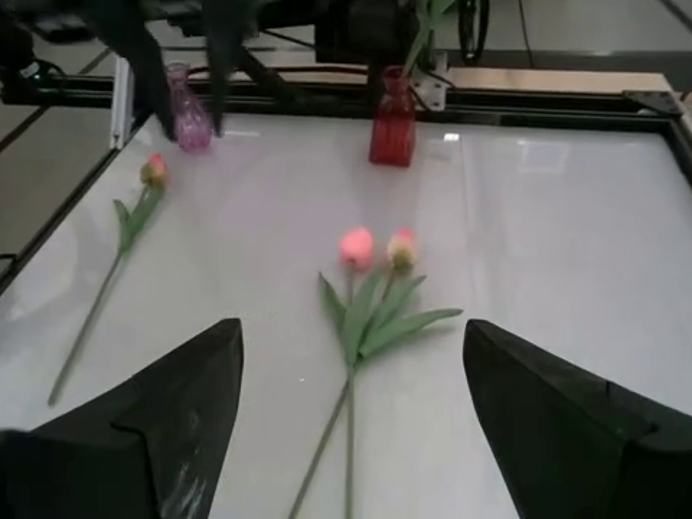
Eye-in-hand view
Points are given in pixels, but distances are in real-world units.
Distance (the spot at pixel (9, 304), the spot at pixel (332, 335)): 33.1cm.
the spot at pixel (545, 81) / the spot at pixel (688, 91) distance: 224.4cm.
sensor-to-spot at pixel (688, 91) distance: 241.0cm.
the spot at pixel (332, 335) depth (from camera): 42.4cm.
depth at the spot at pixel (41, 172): 203.9cm.
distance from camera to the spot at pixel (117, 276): 47.4cm.
